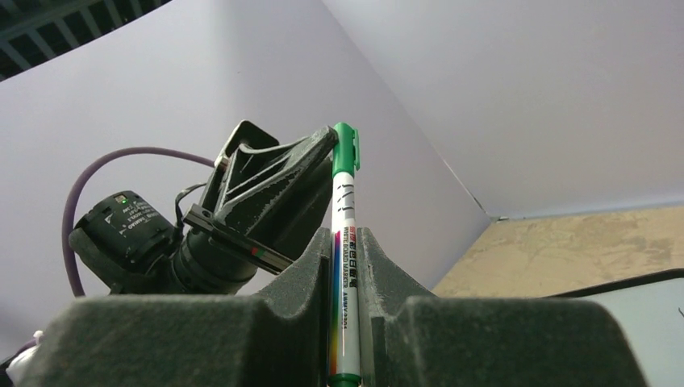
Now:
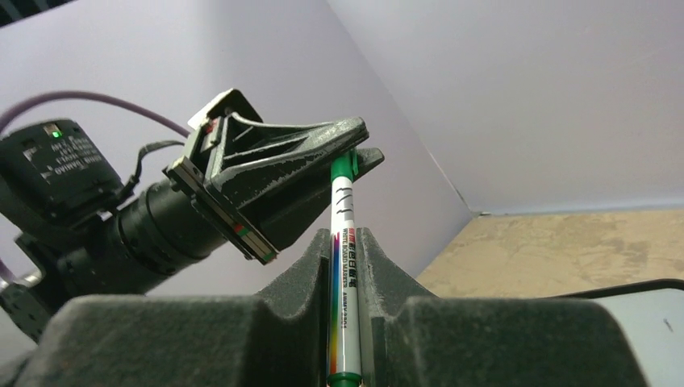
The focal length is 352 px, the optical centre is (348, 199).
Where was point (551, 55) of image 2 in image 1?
[558, 58]
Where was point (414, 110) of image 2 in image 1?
[426, 119]
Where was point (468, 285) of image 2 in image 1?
[488, 290]
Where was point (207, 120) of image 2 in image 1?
moved
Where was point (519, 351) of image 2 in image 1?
on the gripper
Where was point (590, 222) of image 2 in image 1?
[609, 221]
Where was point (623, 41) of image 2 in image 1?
[629, 40]
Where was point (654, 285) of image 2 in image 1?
[666, 275]
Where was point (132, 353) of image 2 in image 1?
on the gripper
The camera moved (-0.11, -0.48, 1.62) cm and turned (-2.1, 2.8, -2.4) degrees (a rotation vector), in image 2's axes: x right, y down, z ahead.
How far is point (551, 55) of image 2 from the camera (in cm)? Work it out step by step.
In image 1: (558, 58)
Lens distortion: small
With the camera's turn undone = (558, 58) rotated by (2.1, -2.8, 2.4) degrees = (544, 56)
Parallax in x = 544 - 551 = -7 px, too small to triangulate
Depth ≈ 53.7 cm
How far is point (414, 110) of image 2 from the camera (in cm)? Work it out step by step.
In image 1: (426, 119)
Lens distortion: small
With the camera's turn undone = (426, 119) rotated by (2.1, -2.8, 2.4) degrees = (412, 109)
Parallax in x = 412 - 414 = -2 px, too small to triangulate
Depth ≈ 87.1 cm
